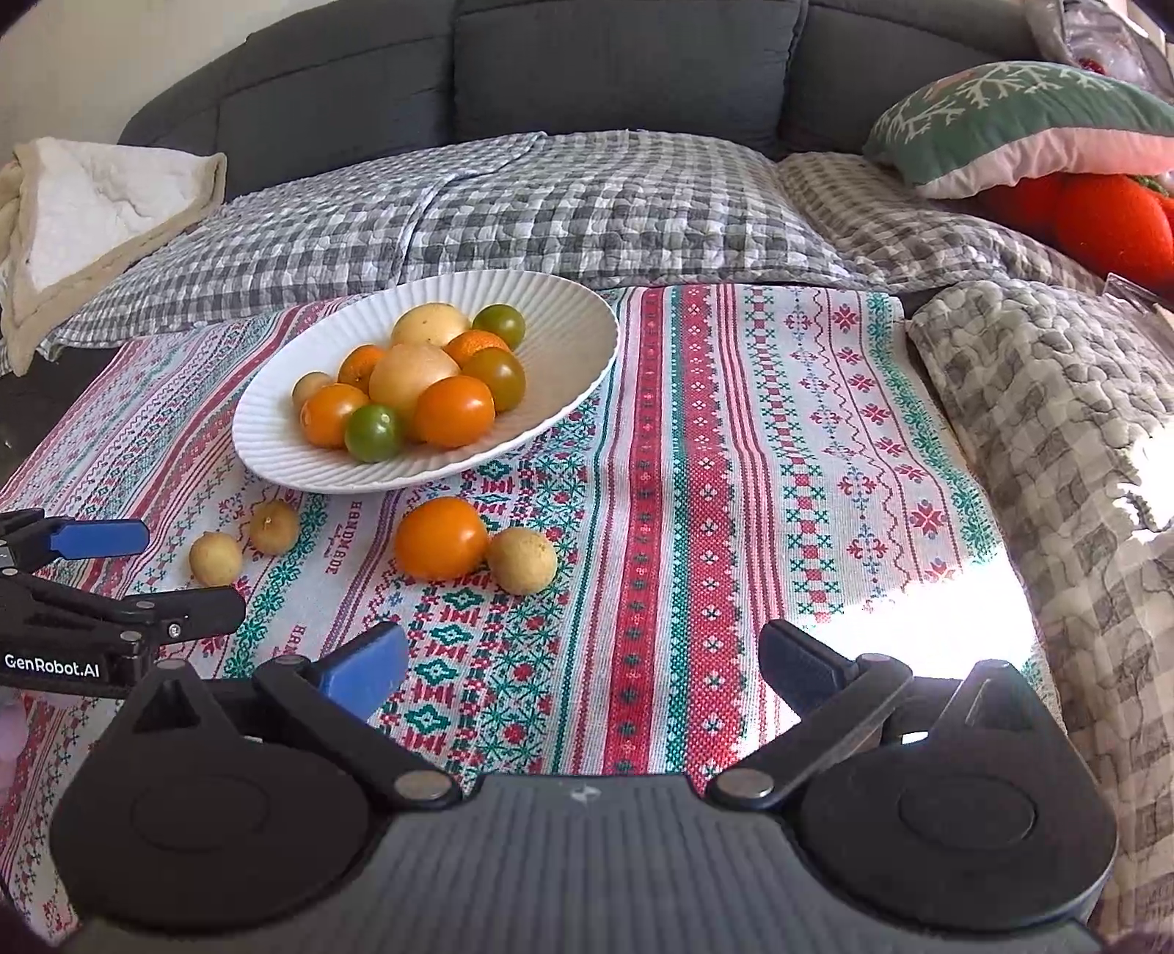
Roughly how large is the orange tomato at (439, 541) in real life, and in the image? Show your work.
True size ≈ 3.2 cm
Edges: (421, 505), (457, 577)
Size in the image = √((457 - 421)² + (577 - 505)²) = 80 px
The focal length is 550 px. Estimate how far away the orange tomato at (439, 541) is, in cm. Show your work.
Distance from the camera = focal length · true size / size in the image = 550 · 3.2 / 80 = 22.0 cm
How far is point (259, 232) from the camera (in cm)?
46.8
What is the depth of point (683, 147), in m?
0.620
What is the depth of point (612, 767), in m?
0.153
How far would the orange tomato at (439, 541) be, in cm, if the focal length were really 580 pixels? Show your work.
Distance from the camera = focal length · true size / size in the image = 580 · 3.2 / 80 = 23.2 cm
